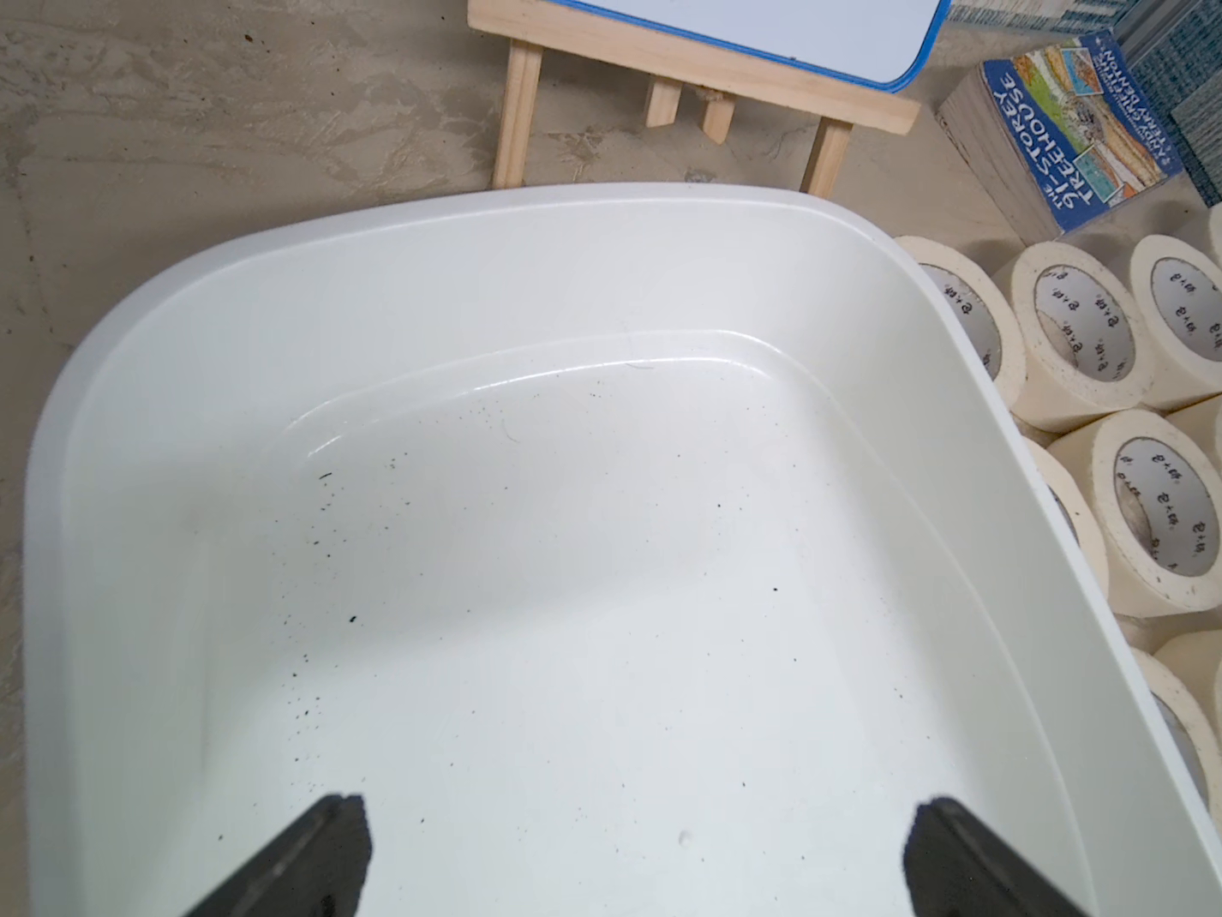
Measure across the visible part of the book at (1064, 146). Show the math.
Real span ≈ 13.3 cm
Opposite edges: (1014, 57), (1103, 214)
Apparent span = √((1103 − 1014)² + (214 − 57)²) = 180 px
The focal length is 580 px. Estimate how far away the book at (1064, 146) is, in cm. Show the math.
Depth = focal length × real span ÷ apparent span = 580 × 13.3 ÷ 180 = 42.9 cm
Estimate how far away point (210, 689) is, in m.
0.208
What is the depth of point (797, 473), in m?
0.306
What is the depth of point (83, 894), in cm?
12.8
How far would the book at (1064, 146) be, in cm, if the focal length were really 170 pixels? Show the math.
Depth = focal length × real span ÷ apparent span = 170 × 13.3 ÷ 180 = 12.6 cm
